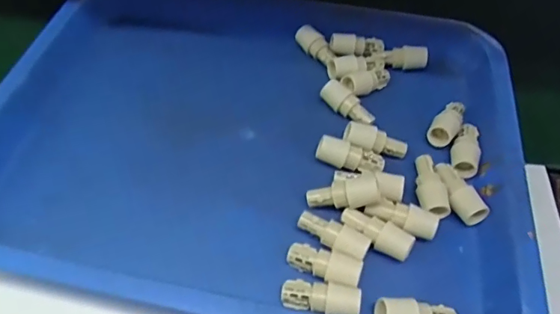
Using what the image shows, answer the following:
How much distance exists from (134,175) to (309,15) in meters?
0.25

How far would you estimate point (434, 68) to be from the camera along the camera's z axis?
473 mm

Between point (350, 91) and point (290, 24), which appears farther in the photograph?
point (290, 24)

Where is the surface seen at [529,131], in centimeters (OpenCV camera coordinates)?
(58.1, -6.0, 112.0)

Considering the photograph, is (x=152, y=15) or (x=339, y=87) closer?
(x=339, y=87)

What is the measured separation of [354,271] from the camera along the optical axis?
32.0 cm

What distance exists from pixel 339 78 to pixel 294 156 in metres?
0.10

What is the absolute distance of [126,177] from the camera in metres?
0.38

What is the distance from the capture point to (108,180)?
378 mm

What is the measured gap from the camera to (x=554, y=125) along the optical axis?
1.07 metres

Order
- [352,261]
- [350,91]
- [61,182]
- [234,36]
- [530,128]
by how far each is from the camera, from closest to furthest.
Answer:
[352,261] < [61,182] < [350,91] < [234,36] < [530,128]

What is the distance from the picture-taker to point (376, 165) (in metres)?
0.39

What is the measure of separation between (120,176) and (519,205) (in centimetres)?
31.2

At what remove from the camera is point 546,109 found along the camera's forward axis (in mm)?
1074

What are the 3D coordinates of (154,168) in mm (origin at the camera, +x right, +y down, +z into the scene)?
(-107, 10, 391)

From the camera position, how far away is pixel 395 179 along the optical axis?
0.37 meters

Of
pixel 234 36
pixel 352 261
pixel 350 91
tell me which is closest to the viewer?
pixel 352 261

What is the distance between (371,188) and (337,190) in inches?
0.99

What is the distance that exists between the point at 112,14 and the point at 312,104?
0.732ft

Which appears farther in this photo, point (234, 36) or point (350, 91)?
point (234, 36)

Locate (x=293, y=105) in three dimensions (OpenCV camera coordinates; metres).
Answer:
(0.012, -0.048, 0.431)

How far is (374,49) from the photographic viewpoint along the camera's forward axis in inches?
18.98

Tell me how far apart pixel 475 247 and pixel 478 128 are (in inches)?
4.56
